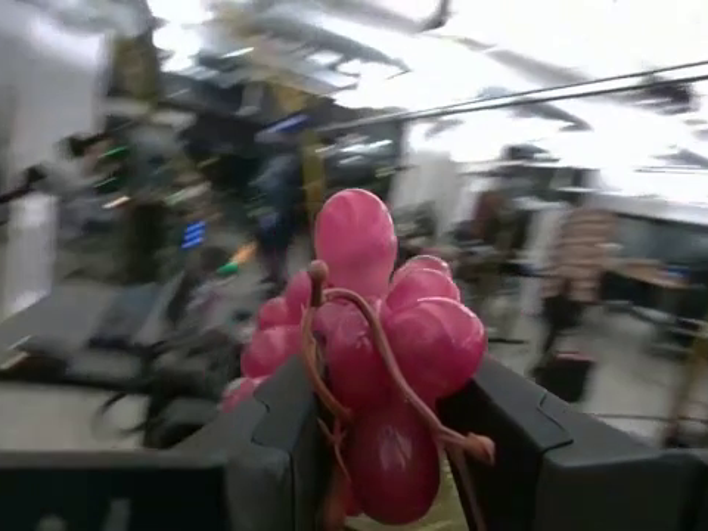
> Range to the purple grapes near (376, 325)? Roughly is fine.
Close to 8 centimeters.
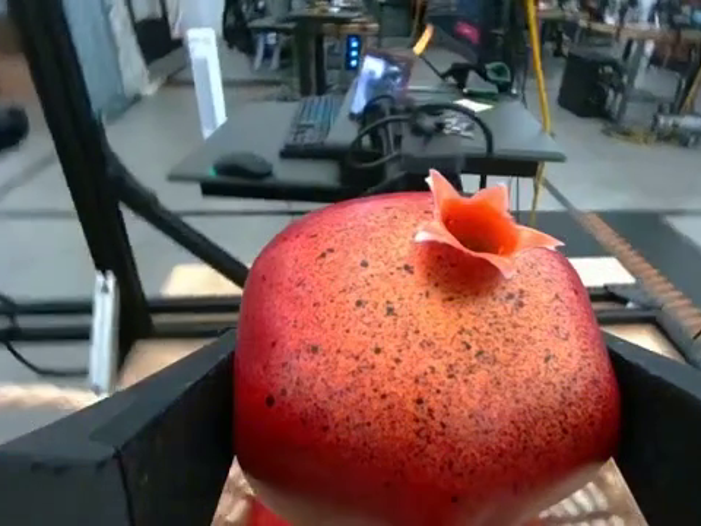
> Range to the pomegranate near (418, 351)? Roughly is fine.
Close to 7 centimeters.
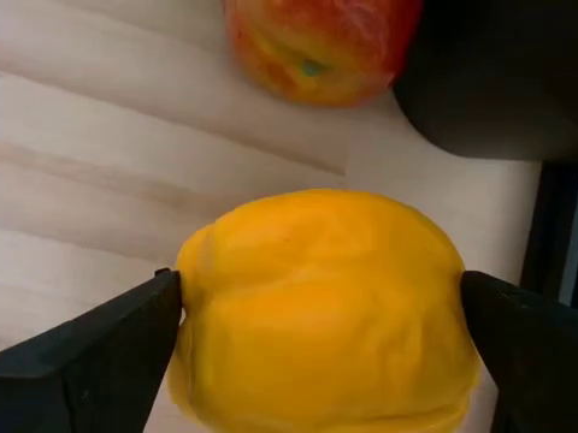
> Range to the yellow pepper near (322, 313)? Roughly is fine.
Close to 9 centimeters.
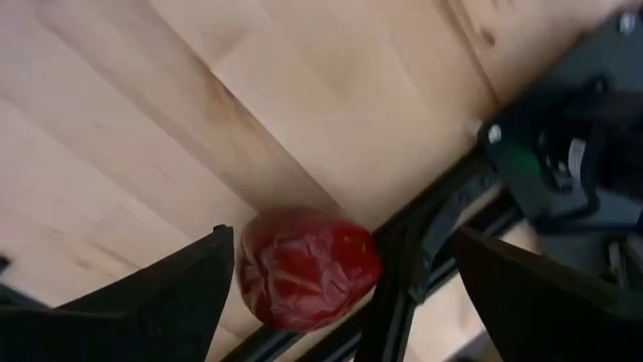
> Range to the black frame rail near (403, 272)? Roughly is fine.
Close to 21 centimeters.
